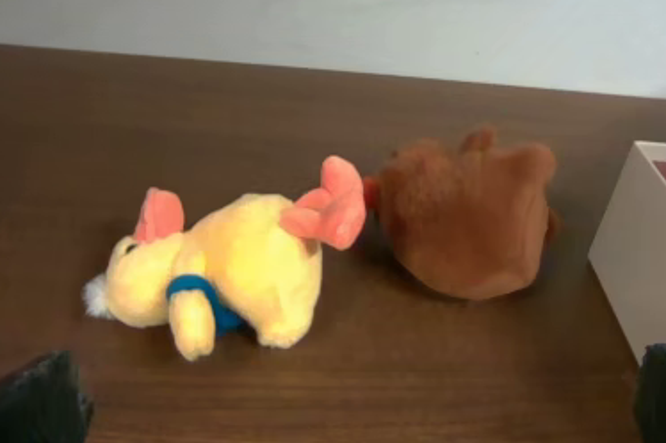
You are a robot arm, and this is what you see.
Does the brown plush toy fit in 40 millimeters of space side to side? Write 1 for yes and 0 for no. 0
From where this photo was taken, how far away is the brown plush toy, in millimeters? Roughly is fine. 328 millimeters
